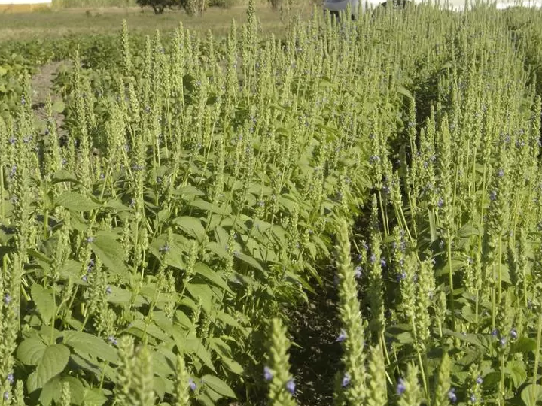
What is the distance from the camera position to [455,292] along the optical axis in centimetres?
300

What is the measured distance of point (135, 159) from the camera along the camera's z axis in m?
3.69

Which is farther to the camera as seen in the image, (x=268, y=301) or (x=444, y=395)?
(x=268, y=301)

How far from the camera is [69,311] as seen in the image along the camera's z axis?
102 inches

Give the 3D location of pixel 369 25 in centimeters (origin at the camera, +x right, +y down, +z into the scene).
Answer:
(101, -181, 830)

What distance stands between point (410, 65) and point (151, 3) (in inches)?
921

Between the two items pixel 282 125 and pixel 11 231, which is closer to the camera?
pixel 11 231

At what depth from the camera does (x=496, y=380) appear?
97.1 inches

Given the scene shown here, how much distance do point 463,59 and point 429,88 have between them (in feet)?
3.00

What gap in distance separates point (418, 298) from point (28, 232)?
42.4 inches

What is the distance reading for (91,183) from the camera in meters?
3.23

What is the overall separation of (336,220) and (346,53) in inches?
84.1

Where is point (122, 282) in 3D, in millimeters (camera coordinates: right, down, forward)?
(-503, 268, 2802)

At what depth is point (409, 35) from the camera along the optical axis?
866 centimetres

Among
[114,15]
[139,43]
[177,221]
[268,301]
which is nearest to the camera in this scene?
[177,221]

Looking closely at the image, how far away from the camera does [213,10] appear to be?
34544 mm

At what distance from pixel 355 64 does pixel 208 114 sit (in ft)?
9.38

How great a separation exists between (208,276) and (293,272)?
90 centimetres

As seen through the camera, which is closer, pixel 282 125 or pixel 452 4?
pixel 282 125

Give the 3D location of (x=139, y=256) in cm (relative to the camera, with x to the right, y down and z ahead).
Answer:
(-45, 18, 285)

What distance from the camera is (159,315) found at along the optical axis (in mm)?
2776

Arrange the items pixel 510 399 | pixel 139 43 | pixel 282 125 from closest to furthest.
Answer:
pixel 510 399 → pixel 282 125 → pixel 139 43

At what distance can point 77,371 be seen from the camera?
2524 millimetres
